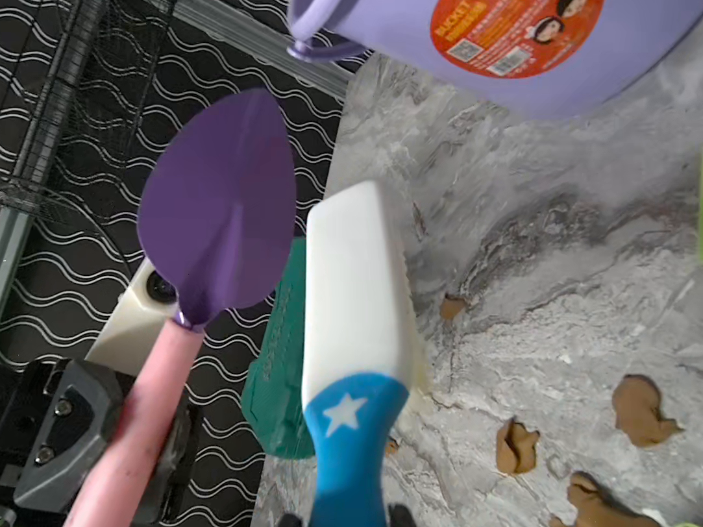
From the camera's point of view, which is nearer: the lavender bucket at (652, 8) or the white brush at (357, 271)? white brush
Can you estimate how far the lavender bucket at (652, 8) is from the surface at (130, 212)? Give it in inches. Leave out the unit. 24.7
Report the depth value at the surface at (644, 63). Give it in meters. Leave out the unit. 0.243
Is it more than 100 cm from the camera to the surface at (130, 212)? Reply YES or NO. NO.
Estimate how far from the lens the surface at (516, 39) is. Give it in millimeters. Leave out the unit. 225
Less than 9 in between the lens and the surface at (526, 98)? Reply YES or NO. NO.
